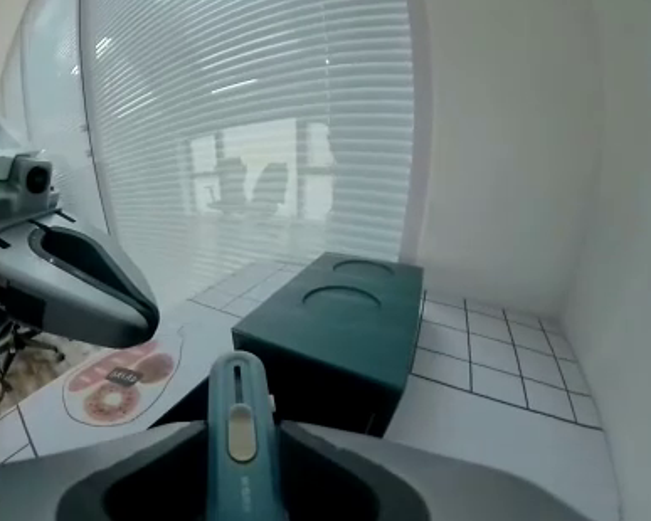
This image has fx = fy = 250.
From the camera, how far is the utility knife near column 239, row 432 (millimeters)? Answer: 84
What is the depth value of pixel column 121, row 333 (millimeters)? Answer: 94
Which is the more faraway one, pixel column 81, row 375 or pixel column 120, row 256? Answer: pixel column 81, row 375
